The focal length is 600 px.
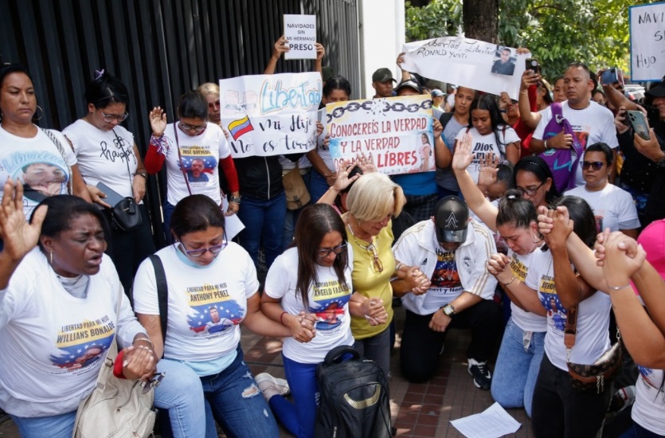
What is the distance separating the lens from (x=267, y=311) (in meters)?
3.78

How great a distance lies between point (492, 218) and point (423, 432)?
1.58m

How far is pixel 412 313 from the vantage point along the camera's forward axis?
483cm

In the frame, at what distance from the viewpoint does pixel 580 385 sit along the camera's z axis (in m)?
3.35

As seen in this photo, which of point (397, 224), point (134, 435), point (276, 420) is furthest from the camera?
point (397, 224)

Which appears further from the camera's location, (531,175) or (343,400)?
(531,175)

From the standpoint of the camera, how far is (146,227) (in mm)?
4848

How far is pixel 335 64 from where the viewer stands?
1073 centimetres

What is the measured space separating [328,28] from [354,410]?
27.1 ft

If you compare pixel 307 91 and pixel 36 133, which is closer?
pixel 36 133

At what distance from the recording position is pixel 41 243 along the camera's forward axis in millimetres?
2734

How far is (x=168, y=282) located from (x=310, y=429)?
1.33m

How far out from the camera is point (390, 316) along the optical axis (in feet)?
14.6

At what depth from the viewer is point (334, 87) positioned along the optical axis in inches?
240

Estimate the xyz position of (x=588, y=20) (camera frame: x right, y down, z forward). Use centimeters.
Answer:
(682, -528, 1605)

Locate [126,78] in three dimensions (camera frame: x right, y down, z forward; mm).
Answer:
(-1862, -1269, 5449)

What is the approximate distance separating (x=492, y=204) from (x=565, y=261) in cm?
195

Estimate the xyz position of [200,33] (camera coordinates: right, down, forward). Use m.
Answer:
(-1.42, -1.99, 6.48)

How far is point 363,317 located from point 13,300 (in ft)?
7.28

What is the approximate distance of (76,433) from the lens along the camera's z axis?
2723mm

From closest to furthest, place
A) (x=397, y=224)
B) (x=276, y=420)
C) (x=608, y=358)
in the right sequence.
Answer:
(x=608, y=358) < (x=276, y=420) < (x=397, y=224)

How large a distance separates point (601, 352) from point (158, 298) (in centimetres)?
249
